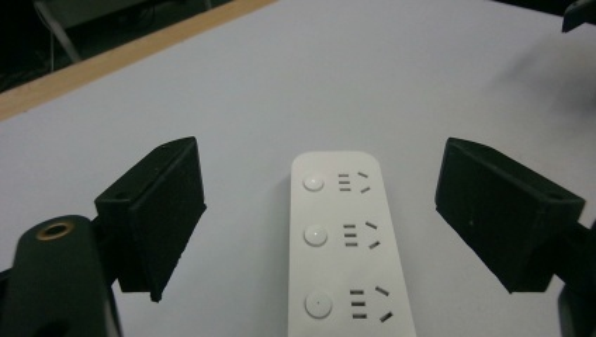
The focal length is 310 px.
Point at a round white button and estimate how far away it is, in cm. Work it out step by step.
Position in the image: (316, 304)
Edge pixels: (308, 295), (327, 314)
Size in pixels = √((327 − 308)² + (314 − 295)²) = 27 px
True size ≈ 1.4 cm
Distance = focal length × true size ÷ size in pixels = 310 × 1.4 ÷ 27 = 16.1 cm
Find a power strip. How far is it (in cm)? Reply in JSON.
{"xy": [349, 302], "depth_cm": 16.9}
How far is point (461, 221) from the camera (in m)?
0.091
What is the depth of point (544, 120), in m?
0.303
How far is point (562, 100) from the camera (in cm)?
32.1
